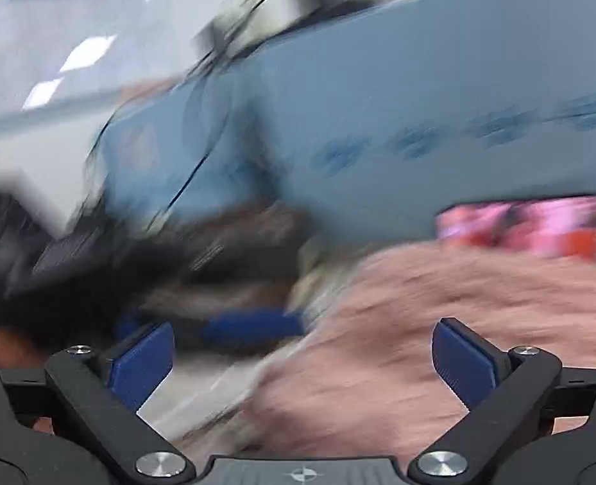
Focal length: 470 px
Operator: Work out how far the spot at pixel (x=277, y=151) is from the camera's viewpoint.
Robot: 56.2 centimeters.
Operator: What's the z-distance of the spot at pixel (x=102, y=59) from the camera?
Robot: 226.7 centimeters.
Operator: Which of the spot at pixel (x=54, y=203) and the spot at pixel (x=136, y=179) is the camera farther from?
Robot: The spot at pixel (x=54, y=203).
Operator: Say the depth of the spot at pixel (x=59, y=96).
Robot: 210.5 centimeters.
